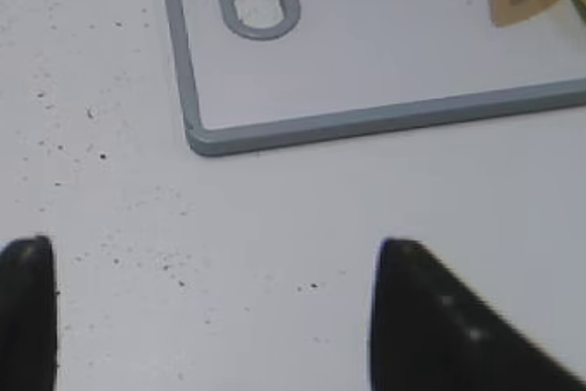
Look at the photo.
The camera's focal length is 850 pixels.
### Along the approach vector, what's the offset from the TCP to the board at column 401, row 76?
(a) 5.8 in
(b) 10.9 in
(b) 10.9 in

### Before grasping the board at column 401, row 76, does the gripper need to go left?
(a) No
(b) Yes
(a) No

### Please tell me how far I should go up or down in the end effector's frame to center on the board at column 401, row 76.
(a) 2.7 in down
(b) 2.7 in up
(a) 2.7 in down

